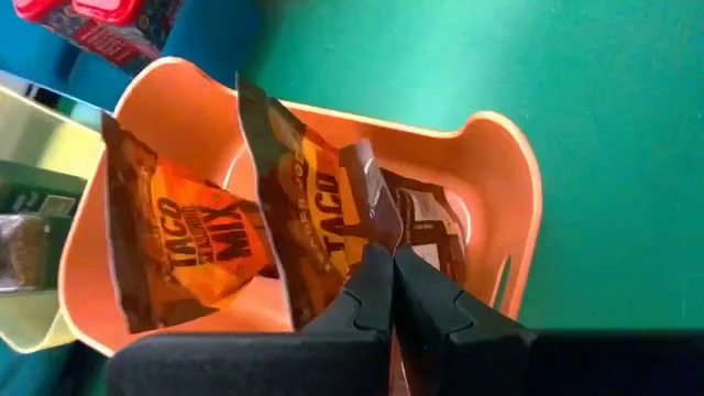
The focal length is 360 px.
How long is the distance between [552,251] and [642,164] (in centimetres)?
6.7

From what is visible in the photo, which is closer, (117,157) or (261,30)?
(117,157)

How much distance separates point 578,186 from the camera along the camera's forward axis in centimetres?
19.8

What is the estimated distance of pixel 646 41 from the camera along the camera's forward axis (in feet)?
0.67

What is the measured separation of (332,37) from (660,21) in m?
0.20

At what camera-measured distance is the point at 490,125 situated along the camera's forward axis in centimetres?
13.4

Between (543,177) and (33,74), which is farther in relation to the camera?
(33,74)

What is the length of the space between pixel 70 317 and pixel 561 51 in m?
0.31

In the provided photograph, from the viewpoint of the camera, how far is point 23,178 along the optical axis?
22.3cm

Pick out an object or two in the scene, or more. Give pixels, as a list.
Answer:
- taco sachet (320,224)

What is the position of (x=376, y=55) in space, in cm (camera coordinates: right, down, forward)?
(1.5, -10.0, 24.6)

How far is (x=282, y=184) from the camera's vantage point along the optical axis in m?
0.11

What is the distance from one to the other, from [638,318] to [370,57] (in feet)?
0.72

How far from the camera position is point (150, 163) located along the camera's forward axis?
0.16 metres

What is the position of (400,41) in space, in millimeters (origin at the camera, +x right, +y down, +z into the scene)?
(31, -109, 243)

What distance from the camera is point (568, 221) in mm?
196

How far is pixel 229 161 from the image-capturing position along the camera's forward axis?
247 millimetres

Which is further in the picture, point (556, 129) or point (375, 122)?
point (556, 129)
